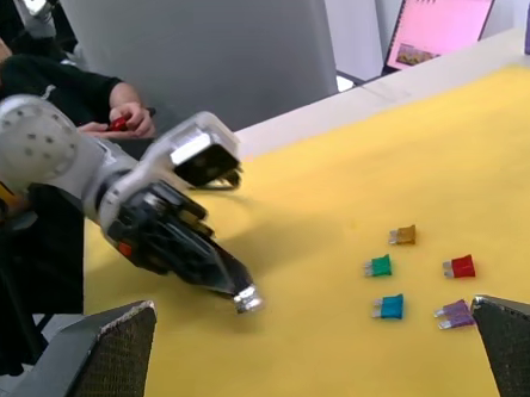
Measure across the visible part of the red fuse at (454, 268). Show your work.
Real size: about 1.8 cm
Edge pixels: (444, 271), (474, 265)
Size in the image = sqrt((474 - 444)^2 + (271 - 265)^2) = 31 px
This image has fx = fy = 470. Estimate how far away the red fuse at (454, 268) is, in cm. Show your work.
Distance = focal length * real size / size in the image = 470 * 1.8 / 31 = 27.3 cm
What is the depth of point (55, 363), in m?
0.068
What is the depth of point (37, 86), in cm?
94.9
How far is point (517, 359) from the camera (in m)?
0.087
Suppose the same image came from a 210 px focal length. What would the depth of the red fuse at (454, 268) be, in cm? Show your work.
Distance = focal length * real size / size in the image = 210 * 1.8 / 31 = 12.2 cm
